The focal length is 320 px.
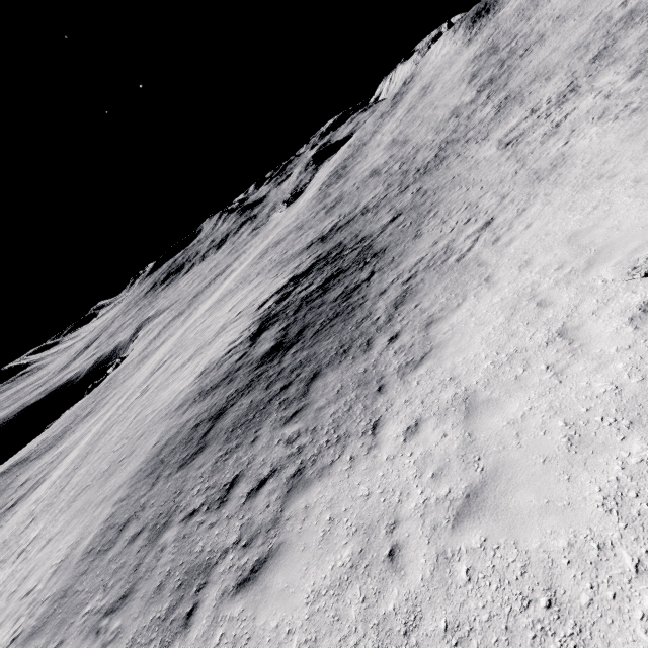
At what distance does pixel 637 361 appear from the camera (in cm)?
453

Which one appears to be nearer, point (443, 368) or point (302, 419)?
point (443, 368)

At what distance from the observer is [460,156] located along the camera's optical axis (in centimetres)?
2522

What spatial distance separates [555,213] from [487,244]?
2.17m

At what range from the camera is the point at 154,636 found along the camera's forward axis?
5.91 meters

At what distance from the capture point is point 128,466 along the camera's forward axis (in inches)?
528

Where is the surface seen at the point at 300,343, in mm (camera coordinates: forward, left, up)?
(13914, 1022, -848)

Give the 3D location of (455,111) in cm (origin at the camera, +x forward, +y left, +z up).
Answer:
(3966, -1605, 2596)

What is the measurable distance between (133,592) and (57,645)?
2068 millimetres

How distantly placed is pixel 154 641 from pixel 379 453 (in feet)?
17.2

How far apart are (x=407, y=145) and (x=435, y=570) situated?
50.0 m

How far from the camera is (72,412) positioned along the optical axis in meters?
60.5

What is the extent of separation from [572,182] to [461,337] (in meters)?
7.75

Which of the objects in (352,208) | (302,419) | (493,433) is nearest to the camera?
(493,433)

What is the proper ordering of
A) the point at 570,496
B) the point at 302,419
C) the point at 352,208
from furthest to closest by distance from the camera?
the point at 352,208
the point at 302,419
the point at 570,496

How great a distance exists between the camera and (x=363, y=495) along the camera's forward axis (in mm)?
5871

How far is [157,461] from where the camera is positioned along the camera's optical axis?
11.9 meters

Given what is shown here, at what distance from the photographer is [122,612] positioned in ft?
22.5

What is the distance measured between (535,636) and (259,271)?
3456cm

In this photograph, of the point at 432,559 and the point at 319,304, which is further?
the point at 319,304

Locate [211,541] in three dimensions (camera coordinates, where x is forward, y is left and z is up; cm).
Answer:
(713, 249, -478)

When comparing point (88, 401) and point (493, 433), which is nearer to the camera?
point (493, 433)

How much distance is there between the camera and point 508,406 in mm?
5422
